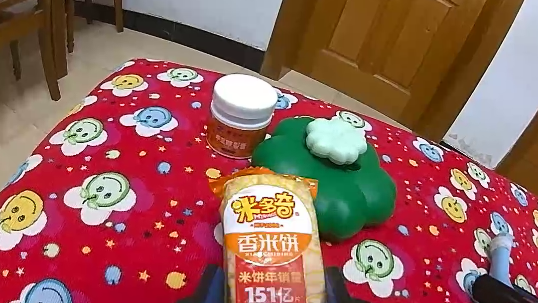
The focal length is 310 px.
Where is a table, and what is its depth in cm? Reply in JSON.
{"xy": [91, 234], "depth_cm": 13.1}
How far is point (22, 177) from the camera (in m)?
0.14
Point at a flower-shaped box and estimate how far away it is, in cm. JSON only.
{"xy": [330, 179], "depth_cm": 17.1}
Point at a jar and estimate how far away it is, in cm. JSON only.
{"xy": [241, 120], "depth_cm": 17.7}
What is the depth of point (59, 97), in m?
1.00
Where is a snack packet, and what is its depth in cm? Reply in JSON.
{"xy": [273, 294], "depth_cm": 10.3}
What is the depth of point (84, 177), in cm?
15.1
